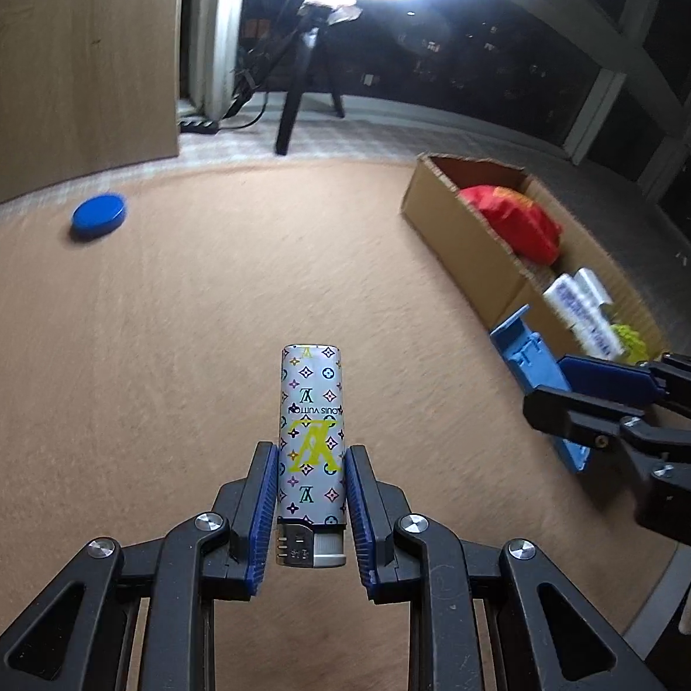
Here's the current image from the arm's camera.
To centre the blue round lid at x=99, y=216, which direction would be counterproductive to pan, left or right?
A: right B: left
A

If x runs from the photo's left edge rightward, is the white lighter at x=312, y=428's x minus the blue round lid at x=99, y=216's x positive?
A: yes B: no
A

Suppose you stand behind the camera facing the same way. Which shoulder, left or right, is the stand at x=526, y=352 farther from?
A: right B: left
B

